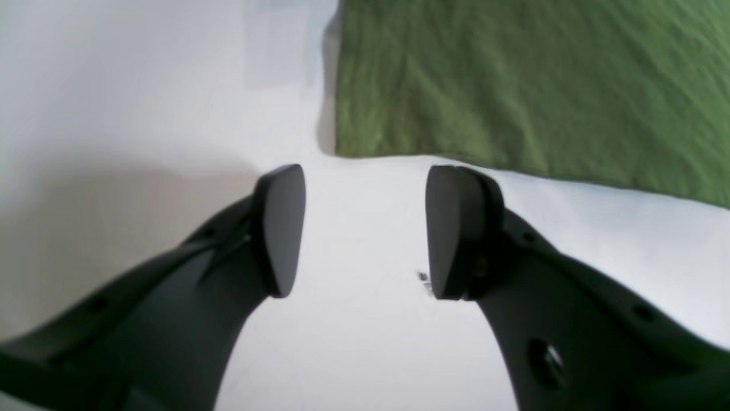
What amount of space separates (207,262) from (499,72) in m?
0.202

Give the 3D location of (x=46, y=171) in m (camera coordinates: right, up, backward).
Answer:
(-0.164, 0.019, -0.153)

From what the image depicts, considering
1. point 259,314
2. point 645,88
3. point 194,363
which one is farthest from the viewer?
point 645,88

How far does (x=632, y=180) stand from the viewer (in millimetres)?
201

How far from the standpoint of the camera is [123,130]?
162mm

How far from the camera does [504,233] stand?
79mm

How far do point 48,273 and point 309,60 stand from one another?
17.1 centimetres

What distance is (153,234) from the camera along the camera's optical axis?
0.155m

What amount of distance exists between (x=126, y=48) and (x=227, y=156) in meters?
0.085

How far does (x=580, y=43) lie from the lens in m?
0.214

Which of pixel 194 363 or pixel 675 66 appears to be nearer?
pixel 194 363

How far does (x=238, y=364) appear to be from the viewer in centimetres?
15.0

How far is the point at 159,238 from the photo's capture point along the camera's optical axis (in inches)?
6.11

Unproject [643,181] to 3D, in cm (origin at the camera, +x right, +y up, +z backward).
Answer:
(17.9, 1.8, -20.2)

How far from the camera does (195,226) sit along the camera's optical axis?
15.9 cm

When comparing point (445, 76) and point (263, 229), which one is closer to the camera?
point (263, 229)

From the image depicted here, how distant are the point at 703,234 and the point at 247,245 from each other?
0.280 meters

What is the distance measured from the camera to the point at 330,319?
15.9 centimetres

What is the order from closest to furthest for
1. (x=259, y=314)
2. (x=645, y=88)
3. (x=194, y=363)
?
(x=194, y=363) < (x=259, y=314) < (x=645, y=88)

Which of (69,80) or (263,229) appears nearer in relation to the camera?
(263,229)

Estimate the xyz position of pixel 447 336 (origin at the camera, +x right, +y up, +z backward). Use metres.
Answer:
(0.041, -0.068, -0.165)

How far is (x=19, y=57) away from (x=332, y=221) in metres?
0.191

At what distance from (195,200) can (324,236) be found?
0.070 m
